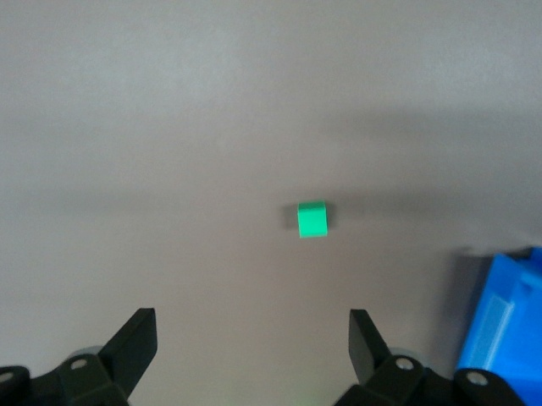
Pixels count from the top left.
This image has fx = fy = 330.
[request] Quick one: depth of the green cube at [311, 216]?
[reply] 16.4in
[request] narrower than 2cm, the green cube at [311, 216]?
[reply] No
